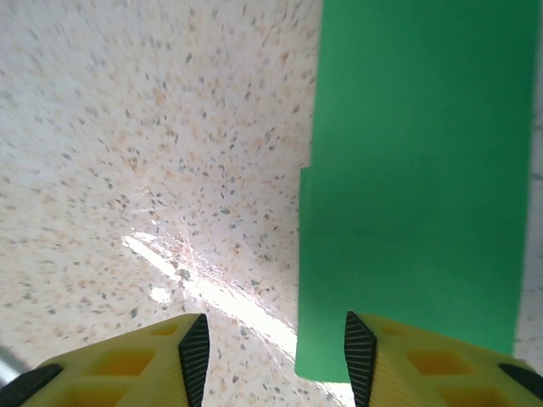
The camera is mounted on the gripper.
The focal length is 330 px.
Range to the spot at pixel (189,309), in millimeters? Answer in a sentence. The estimated depth of the spot at pixel (189,309) from the camera is 168 millimeters.
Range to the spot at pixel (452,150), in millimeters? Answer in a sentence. The estimated depth of the spot at pixel (452,150) from the camera is 148 millimeters.
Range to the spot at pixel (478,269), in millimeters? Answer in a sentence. The estimated depth of the spot at pixel (478,269) from the camera is 148 millimeters.
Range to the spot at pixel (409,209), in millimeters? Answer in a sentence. The estimated depth of the spot at pixel (409,209) from the camera is 151 millimeters.
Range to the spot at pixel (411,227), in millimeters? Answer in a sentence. The estimated depth of the spot at pixel (411,227) from the camera is 151 millimeters.
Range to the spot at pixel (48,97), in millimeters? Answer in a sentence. The estimated depth of the spot at pixel (48,97) from the camera is 174 millimeters.
